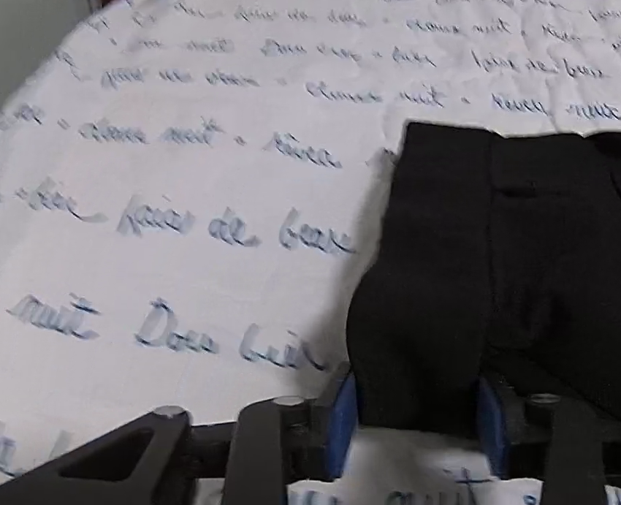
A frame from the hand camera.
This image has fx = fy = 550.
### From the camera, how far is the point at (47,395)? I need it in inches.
Roughly 8 inches.

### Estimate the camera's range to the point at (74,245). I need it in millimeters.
Somewhere near 255 millimeters.

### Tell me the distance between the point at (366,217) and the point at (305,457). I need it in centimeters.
Around 18 centimeters.

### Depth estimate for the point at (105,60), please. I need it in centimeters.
Roughly 38 centimeters.

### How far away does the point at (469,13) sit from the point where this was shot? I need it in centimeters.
That's 44 centimeters.

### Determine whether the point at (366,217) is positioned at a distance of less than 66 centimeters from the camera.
Yep.

